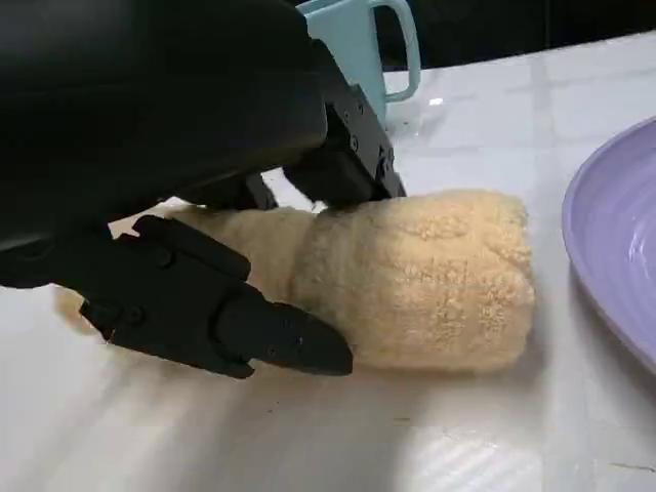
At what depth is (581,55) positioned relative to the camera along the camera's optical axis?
328 mm

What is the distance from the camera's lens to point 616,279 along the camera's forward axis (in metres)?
0.137

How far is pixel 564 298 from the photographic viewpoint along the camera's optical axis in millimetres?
149

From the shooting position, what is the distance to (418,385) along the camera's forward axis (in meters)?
0.139

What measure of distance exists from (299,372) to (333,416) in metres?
0.026

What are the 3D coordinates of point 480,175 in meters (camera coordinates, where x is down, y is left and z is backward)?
(-0.042, -0.084, -0.232)

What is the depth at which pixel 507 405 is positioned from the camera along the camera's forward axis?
12.5 cm

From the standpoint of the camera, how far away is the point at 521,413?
0.398 ft

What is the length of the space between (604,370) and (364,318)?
7.7cm

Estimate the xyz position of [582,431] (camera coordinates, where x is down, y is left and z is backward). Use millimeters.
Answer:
(52, -70, -113)

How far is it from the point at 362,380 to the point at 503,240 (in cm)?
7.2

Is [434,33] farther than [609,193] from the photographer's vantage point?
Yes

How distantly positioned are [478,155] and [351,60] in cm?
10.0

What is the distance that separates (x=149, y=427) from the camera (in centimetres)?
15.9

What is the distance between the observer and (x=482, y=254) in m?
0.113

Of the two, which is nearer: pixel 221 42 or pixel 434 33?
pixel 221 42

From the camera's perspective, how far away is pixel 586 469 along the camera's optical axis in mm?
105

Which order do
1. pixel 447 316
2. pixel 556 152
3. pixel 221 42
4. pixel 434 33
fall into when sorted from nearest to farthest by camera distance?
pixel 221 42, pixel 447 316, pixel 556 152, pixel 434 33

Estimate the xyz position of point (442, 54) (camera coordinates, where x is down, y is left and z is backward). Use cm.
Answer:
(-34.5, -19.4, -71.4)

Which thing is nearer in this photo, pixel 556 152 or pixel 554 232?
pixel 554 232

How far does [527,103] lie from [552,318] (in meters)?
0.203

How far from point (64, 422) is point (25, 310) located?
13.6cm

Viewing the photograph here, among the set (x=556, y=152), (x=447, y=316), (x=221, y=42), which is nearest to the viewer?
(x=221, y=42)
